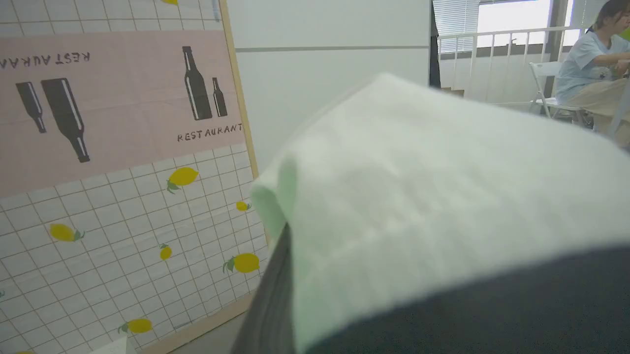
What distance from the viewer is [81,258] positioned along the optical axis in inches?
22.35

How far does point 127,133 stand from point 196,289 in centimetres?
51.1

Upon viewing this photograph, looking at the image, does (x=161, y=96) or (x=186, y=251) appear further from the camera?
(x=186, y=251)

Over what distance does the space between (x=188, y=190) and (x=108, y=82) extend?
312 mm

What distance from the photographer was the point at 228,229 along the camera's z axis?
76.7 centimetres

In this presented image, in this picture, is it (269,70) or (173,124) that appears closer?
(173,124)

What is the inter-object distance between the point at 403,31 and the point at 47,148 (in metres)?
1.462

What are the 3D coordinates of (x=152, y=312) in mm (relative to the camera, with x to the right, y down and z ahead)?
(-470, 431, 695)

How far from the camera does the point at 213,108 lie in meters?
0.661

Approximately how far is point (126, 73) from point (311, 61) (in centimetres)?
66.4

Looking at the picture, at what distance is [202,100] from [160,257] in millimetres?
456

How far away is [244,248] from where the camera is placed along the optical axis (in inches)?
32.14

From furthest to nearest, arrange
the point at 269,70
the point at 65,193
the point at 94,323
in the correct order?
1. the point at 269,70
2. the point at 94,323
3. the point at 65,193

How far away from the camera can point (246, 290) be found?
0.858 meters

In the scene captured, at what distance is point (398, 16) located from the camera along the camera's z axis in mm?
1217

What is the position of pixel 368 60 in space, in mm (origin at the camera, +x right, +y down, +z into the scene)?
(275, -523, 1168)

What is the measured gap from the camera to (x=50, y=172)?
50.2cm

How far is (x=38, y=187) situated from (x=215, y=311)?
608mm

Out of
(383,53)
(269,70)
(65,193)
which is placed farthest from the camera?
(383,53)

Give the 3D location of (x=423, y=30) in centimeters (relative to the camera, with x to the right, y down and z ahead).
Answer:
(63.1, -77.7, 134.2)

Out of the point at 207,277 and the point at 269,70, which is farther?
the point at 269,70

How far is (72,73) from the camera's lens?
1.599 ft

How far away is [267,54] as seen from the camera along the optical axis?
892 mm
